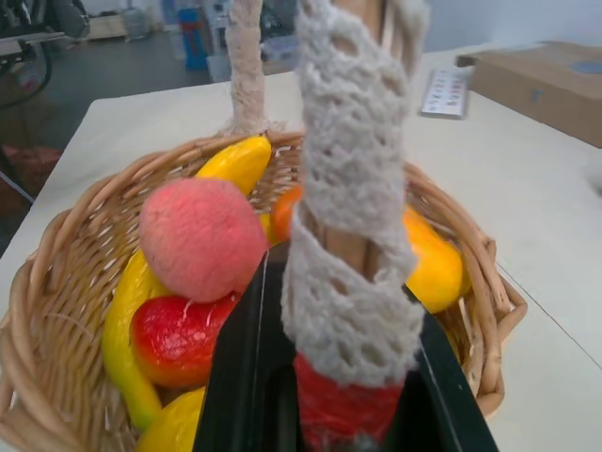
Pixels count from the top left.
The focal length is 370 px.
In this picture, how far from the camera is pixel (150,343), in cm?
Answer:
17.1 centimetres
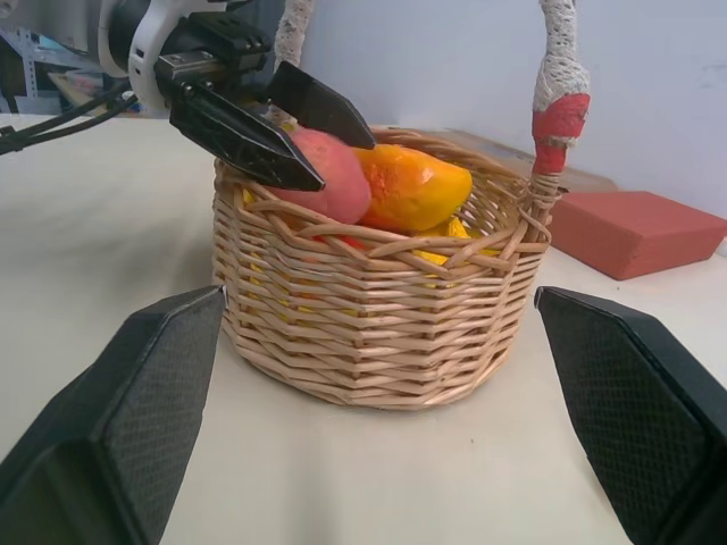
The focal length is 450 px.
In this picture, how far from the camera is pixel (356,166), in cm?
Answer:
24.5 centimetres
